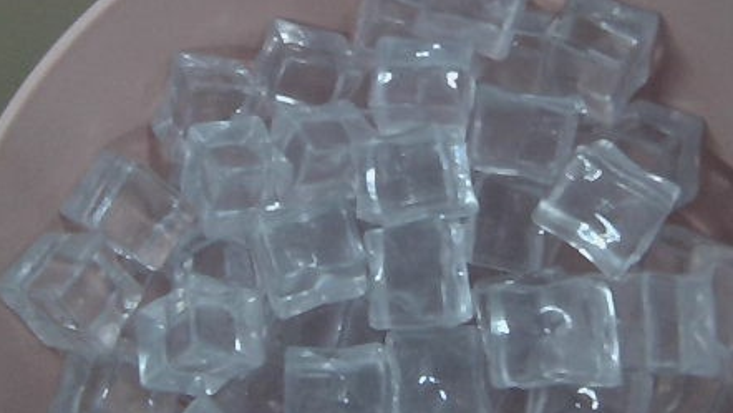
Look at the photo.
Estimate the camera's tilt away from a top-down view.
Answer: 19°.
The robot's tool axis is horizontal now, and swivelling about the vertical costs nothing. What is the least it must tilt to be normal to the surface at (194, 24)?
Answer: 16°.
